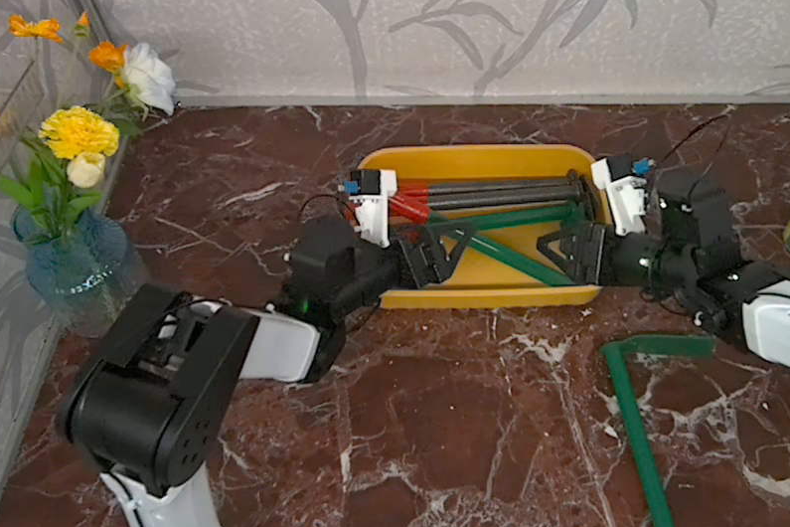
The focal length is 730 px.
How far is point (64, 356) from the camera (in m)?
0.95
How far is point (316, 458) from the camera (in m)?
0.86
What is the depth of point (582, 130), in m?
1.20
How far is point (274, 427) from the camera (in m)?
0.89
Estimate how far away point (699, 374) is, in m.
0.93
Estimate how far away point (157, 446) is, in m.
0.48
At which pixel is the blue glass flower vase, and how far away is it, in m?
(75, 263), 0.891 m
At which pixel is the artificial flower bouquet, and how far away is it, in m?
(81, 130), 0.772 m
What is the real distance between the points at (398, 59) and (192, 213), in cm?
40.7
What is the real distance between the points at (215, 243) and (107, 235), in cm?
17.3
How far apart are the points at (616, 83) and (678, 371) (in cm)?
51.6
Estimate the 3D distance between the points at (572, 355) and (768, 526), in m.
0.28
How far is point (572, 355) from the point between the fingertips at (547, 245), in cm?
17.8
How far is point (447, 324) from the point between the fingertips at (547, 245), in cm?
20.1
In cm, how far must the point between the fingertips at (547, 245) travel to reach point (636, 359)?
21.1
